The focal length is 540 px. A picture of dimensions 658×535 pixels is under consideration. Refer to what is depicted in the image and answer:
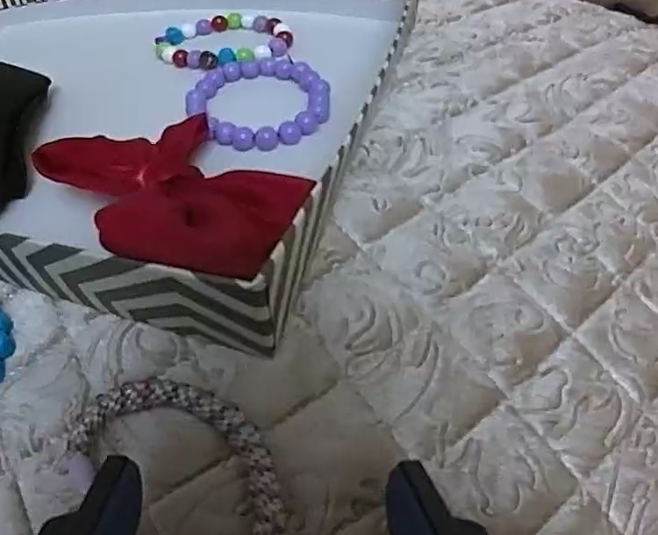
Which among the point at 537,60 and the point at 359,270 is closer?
the point at 359,270

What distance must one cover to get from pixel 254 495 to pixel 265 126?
6.01 inches

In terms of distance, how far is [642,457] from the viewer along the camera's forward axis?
128mm

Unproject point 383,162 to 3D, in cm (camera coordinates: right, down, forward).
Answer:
(2.2, -4.2, 21.0)

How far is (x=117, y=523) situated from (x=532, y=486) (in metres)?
0.102

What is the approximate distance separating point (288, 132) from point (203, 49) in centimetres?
10.7

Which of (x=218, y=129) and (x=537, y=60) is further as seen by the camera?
(x=537, y=60)

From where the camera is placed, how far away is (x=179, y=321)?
0.493 ft

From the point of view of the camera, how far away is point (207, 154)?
21.0 centimetres

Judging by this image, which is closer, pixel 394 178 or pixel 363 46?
pixel 394 178

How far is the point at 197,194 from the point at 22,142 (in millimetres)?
110

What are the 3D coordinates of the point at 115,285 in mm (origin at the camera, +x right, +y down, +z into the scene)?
(-60, 4, 144)

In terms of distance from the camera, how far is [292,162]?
0.672ft

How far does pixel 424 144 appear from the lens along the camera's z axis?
0.216m

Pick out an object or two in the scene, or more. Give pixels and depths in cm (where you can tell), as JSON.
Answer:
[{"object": "striped tray", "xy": [73, 267], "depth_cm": 14.2}, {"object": "red bow", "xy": [187, 206], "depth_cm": 15.5}, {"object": "grey braided bracelet", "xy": [187, 487]}]

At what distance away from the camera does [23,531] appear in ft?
0.382

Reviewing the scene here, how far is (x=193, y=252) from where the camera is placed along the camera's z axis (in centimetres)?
13.6

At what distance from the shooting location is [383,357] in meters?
0.153
